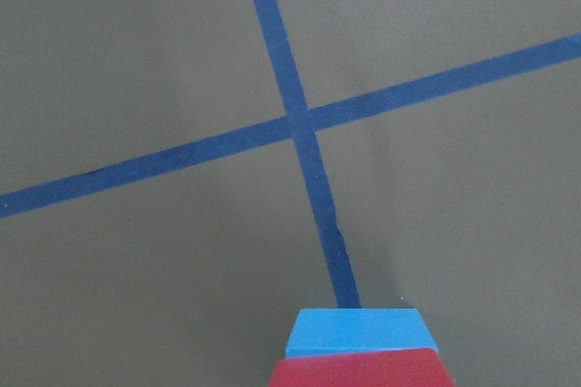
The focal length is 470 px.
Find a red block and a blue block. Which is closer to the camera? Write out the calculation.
Red block: pixel (411, 377), depth ~ 13.6 cm
Blue block: pixel (324, 331), depth ~ 17.3 cm
Depths: 13.6 < 17.3
Closer to the camera: red block
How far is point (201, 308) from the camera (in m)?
0.208
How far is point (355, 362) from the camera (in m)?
0.147
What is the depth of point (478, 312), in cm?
20.2
